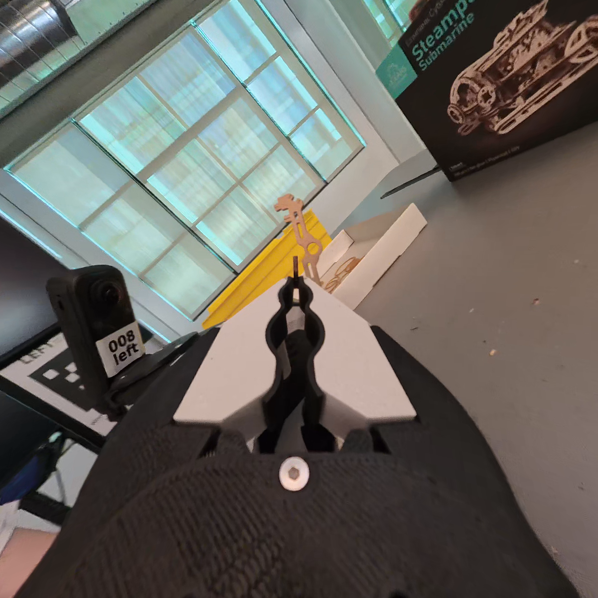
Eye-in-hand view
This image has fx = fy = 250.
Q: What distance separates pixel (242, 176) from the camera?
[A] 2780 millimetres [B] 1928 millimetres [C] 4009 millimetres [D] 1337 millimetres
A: [A]
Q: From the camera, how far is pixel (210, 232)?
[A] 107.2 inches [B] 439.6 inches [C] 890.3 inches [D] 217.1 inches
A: [A]
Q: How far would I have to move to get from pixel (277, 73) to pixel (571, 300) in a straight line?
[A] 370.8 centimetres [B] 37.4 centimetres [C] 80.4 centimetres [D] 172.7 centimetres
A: [A]
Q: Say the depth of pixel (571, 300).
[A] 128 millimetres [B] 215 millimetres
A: [A]
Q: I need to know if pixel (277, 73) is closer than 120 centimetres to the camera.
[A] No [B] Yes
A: [A]
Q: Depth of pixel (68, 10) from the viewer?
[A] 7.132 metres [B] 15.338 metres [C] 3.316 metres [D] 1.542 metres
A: [D]
